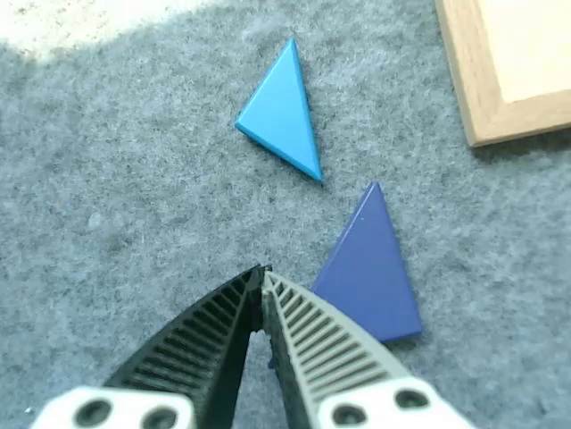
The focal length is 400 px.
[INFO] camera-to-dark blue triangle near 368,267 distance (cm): 12.0
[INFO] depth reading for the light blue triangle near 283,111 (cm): 12.8
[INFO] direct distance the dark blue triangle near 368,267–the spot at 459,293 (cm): 3.0
